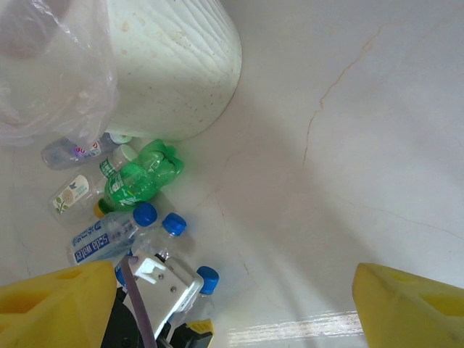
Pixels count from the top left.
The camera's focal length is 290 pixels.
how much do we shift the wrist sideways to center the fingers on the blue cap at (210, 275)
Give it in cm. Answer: left 2.9
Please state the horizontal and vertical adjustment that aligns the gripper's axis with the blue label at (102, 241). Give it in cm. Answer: left 18.7 / down 19.6
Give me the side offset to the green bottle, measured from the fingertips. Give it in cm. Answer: left 12.9
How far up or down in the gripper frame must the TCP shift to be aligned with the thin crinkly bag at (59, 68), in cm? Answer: up 5.1
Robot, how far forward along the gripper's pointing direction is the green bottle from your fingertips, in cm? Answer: 27.0
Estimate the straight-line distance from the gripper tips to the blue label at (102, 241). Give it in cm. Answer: 36.7
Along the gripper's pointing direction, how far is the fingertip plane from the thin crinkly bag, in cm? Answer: 12.2
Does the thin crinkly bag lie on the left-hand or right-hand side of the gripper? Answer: left
